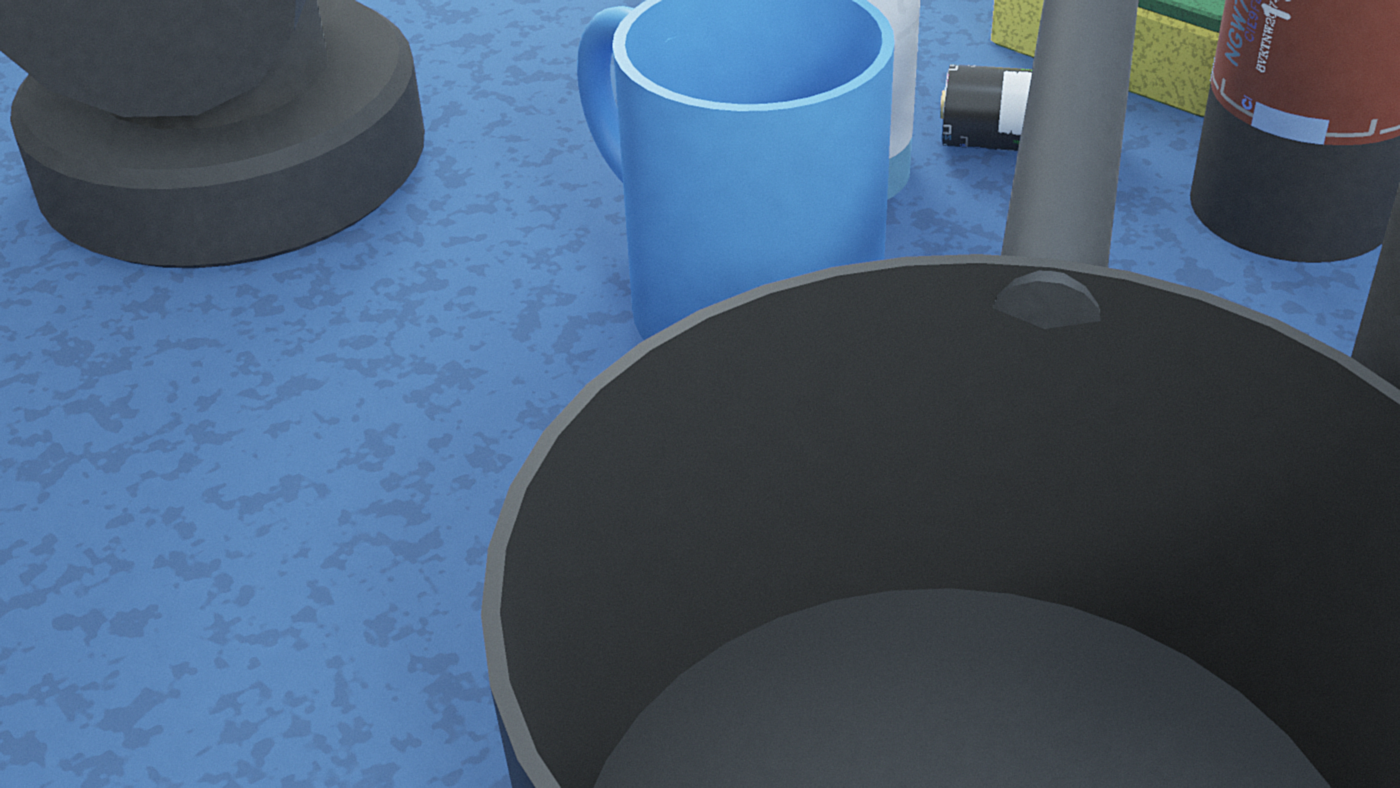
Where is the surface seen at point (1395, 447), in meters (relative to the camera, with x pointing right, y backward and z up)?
(0.124, -0.299, -0.010)

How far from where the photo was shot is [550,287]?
0.49 meters

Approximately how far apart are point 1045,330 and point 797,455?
0.190 feet

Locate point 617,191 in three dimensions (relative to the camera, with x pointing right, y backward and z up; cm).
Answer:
(-2.6, -52.8, 6.4)

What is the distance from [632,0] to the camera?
627mm

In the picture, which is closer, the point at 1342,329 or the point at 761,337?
the point at 761,337

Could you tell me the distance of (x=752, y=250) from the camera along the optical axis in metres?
0.42

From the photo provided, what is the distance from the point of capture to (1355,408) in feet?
1.00

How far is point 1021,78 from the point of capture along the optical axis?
52.3cm

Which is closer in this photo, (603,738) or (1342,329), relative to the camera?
(603,738)

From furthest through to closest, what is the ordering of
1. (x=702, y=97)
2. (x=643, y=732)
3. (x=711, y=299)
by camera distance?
1. (x=702, y=97)
2. (x=711, y=299)
3. (x=643, y=732)

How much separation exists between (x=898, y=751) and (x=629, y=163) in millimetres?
168

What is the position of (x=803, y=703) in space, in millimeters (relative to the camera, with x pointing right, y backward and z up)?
(23, -364, -67)

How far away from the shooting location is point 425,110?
0.57 metres

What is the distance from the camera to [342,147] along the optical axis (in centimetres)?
49.6

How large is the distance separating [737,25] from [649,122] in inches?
2.41

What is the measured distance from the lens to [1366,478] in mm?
308

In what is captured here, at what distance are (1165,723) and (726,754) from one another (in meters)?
0.09

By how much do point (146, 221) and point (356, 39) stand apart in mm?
95

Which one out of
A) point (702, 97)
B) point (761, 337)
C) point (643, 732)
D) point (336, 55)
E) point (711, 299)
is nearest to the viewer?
point (761, 337)

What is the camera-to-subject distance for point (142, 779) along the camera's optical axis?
35.9 centimetres

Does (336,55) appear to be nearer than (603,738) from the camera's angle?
No

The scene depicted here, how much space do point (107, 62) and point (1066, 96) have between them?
26.7cm
